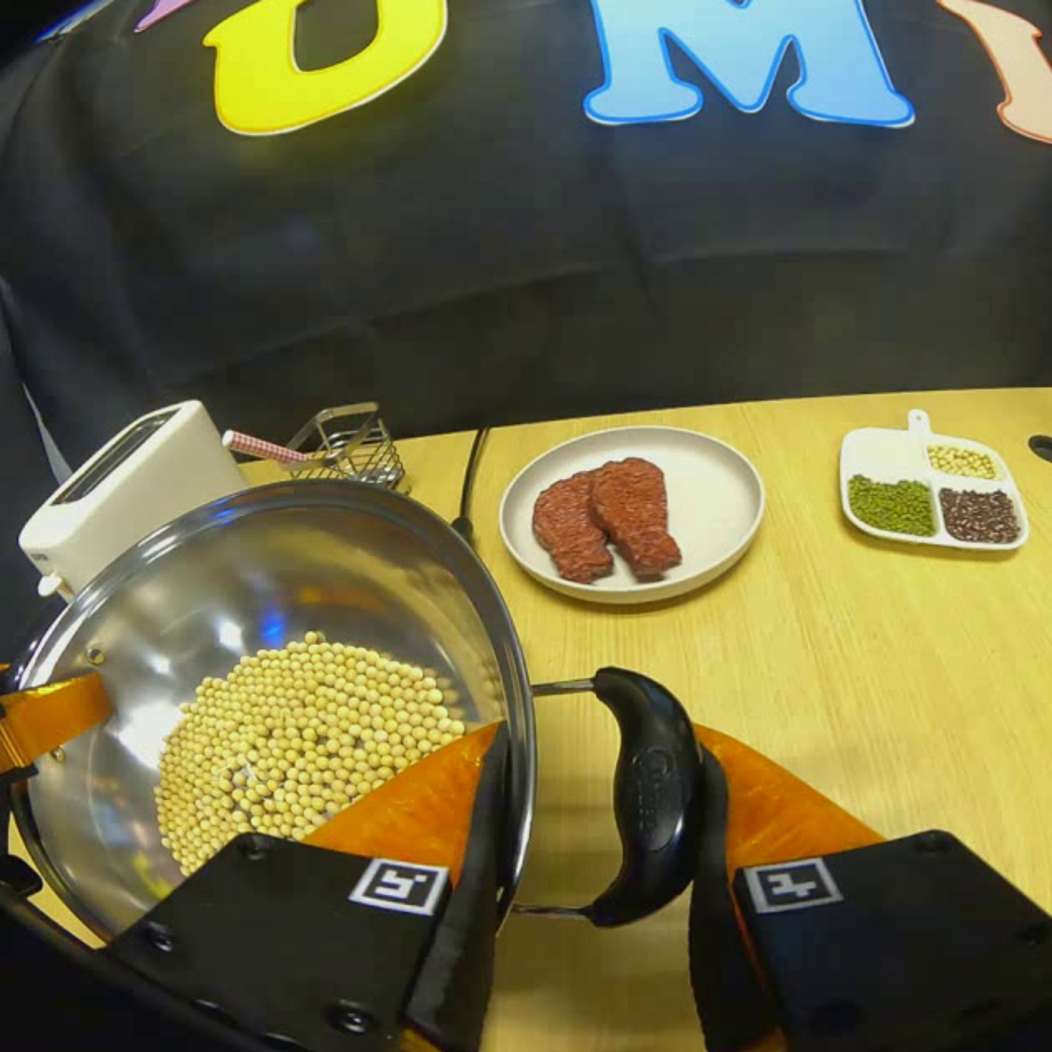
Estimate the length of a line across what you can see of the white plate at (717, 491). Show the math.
Real span ≈ 20.7 cm
Edge pixels: (500, 514), (762, 514)
Apparent span = 762 - 500 = 262 px
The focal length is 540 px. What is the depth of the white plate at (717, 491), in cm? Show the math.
Depth = focal length * real span / apparent span = 540 * 20.7 / 262 = 42.7 cm
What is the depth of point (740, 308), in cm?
53.5
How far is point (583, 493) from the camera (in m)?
0.440
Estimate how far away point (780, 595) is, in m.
0.350
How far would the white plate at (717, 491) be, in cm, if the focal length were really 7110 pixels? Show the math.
Depth = focal length * real span / apparent span = 7110 * 20.7 / 262 = 561.7 cm
